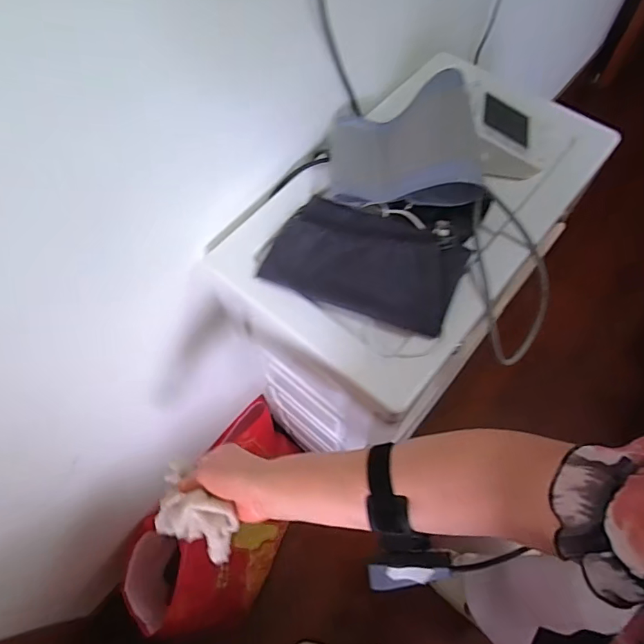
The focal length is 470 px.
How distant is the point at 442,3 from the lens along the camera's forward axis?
79.2 centimetres

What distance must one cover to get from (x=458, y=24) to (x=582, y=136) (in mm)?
333

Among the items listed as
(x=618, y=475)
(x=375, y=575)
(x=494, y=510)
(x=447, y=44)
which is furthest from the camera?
(x=447, y=44)

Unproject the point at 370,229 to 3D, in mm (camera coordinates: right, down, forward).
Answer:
(57, -111, 556)

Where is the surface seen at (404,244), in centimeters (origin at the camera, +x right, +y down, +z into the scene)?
(9.6, -9.0, 54.1)

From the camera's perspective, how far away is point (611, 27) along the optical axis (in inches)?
65.34

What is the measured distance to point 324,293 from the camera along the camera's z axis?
1.737 ft

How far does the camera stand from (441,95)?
1.841 ft

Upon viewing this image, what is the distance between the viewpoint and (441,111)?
0.564 metres

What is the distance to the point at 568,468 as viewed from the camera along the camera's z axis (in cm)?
26.9

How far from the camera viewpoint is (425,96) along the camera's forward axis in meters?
0.572

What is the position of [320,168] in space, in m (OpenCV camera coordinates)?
(-0.001, -0.199, 0.603)

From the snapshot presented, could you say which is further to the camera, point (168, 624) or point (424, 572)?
point (168, 624)

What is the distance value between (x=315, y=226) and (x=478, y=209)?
0.641 feet

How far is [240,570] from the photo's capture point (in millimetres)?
1008

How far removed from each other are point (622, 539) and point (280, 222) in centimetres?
46.3

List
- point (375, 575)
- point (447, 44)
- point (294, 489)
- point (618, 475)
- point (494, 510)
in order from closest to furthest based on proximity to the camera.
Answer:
point (618, 475), point (494, 510), point (375, 575), point (294, 489), point (447, 44)

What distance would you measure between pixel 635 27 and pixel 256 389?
1723 millimetres

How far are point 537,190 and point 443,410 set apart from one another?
78.5 centimetres

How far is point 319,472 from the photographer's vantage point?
1.382 ft

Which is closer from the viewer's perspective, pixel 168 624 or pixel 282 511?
pixel 282 511

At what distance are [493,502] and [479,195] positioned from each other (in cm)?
35.7

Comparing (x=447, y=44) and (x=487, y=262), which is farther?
(x=447, y=44)
